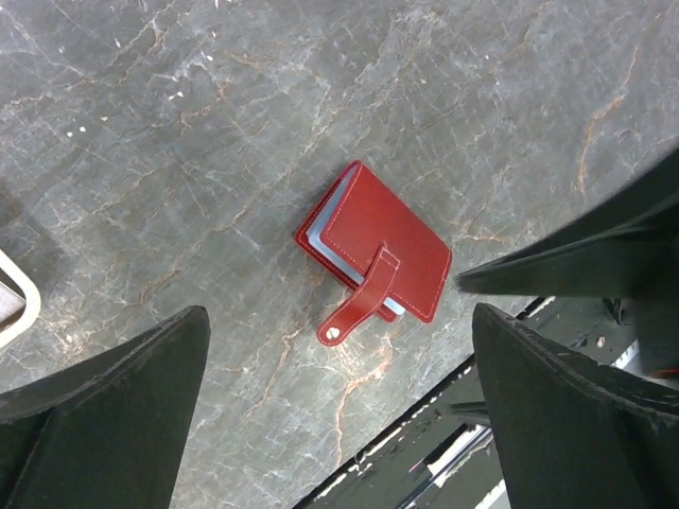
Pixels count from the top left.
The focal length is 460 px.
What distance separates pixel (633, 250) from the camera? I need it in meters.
0.175 m.
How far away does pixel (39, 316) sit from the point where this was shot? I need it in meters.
It's 0.263 m away.
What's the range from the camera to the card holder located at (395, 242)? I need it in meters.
Roughly 0.327 m.
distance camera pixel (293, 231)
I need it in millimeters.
Roughly 324 mm.
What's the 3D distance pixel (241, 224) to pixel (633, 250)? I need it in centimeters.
Around 22.5 cm.
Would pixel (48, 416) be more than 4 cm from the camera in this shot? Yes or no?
Yes
